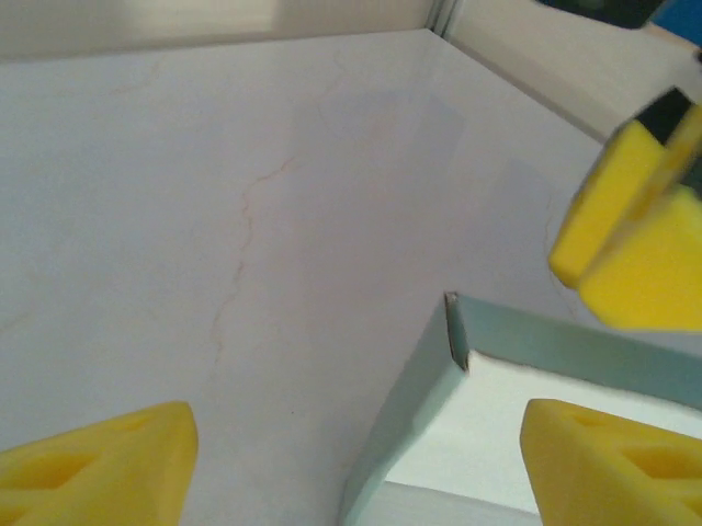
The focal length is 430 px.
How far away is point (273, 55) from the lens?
513 mm

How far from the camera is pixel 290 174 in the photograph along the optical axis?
37.5cm

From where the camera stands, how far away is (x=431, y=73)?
58.8 cm

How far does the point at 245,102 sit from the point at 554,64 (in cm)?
47.6

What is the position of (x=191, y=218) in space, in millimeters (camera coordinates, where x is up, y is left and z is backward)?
(32, 117, -315)

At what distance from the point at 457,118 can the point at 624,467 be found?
19.97 inches

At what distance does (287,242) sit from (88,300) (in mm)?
134

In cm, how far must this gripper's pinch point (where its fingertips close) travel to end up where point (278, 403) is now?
15.9

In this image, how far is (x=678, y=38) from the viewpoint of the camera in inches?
20.53

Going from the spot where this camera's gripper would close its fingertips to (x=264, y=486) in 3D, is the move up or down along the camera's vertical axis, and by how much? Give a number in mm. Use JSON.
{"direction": "down", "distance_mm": 76}

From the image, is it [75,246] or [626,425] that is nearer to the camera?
[626,425]

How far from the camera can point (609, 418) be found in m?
0.08

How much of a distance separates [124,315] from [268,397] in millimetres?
99

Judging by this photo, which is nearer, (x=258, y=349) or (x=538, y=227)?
(x=258, y=349)

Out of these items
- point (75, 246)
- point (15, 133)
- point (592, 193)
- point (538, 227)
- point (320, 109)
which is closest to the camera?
point (592, 193)

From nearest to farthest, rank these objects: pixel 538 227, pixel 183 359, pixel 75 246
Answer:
pixel 183 359
pixel 75 246
pixel 538 227

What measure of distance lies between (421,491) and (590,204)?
165 millimetres

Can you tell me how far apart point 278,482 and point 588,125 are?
2.111 ft

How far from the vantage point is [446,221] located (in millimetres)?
382

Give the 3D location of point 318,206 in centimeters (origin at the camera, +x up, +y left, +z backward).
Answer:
(4.6, 2.7, -35.6)

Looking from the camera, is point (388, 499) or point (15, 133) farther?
point (15, 133)

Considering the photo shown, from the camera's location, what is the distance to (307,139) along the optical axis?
1.363ft

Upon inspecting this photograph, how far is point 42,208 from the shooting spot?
0.950 feet

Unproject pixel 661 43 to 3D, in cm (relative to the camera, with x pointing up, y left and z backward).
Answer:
(27.4, -38.8, -53.4)

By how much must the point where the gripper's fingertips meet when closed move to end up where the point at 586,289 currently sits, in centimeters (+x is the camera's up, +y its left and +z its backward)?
(2.8, -5.7, -1.4)

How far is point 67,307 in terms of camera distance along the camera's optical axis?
248mm

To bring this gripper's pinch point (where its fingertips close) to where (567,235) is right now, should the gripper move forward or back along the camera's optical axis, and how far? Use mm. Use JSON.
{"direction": "forward", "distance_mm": 70}
